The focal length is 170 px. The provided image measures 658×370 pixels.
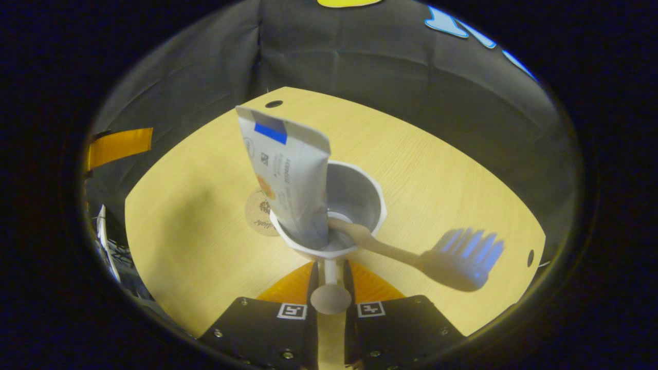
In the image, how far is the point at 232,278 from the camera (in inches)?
6.30

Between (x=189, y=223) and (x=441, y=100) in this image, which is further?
(x=441, y=100)

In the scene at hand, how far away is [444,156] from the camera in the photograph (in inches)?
9.97

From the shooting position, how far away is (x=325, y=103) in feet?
1.260

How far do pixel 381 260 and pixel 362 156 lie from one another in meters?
0.178

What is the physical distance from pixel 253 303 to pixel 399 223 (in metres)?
0.178

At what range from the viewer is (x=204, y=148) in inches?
12.44

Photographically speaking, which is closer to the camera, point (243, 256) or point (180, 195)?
point (243, 256)

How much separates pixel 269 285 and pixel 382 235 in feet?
0.466

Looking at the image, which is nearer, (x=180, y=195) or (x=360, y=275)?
(x=360, y=275)

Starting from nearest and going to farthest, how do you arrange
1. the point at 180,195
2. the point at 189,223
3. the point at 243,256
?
the point at 243,256 → the point at 189,223 → the point at 180,195

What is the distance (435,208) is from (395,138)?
175 millimetres

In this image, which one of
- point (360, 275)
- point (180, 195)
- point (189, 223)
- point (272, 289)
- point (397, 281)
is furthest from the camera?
point (180, 195)

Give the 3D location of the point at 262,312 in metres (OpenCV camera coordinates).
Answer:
(-0.030, 0.062, 0.062)

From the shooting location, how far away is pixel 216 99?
0.660 metres

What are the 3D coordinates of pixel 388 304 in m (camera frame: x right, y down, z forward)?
(0.034, 0.061, 0.068)

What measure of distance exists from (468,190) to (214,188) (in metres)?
0.424

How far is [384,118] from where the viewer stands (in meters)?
0.332

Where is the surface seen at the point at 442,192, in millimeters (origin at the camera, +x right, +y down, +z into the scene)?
(176, -15, 207)

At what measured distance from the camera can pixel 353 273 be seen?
0.377 ft

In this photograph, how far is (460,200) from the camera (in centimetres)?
19.6

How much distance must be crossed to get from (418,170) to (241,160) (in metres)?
0.301

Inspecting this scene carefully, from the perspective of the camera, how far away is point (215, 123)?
0.380 metres
